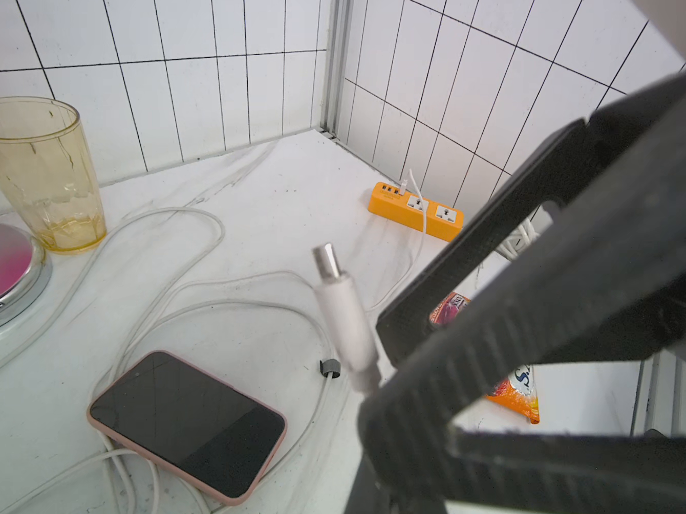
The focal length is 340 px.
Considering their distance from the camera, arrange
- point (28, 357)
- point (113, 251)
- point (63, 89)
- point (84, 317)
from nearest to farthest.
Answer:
point (28, 357) → point (84, 317) → point (113, 251) → point (63, 89)

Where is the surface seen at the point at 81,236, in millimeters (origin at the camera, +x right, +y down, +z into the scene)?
(-280, -22, 405)

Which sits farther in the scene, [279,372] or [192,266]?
[192,266]

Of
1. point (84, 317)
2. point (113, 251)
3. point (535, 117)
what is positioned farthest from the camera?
point (535, 117)

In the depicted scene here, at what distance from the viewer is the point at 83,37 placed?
17.33 inches

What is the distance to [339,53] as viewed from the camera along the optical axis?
0.68 metres

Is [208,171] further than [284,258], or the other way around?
[208,171]

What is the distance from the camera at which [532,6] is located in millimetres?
439

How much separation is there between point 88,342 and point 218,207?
0.707 ft

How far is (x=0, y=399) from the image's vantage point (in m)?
0.30

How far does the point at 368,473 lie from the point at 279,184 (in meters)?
0.51

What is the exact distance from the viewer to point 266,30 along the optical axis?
0.58 metres

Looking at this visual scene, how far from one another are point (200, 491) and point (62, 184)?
0.30 metres

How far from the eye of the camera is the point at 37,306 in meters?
0.36

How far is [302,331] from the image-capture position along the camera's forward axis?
0.39 m

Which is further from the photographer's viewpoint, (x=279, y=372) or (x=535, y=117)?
(x=535, y=117)

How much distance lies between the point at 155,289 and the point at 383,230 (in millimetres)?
302

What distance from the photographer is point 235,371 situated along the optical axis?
34.5 centimetres

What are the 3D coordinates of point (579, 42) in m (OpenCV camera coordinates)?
(0.311, -0.265, 0.419)

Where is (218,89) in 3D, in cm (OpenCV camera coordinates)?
(-19.8, -25.7, 58.3)

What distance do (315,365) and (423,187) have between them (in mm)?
421

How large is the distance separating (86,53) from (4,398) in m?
0.37

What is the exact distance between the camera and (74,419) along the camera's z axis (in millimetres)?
301
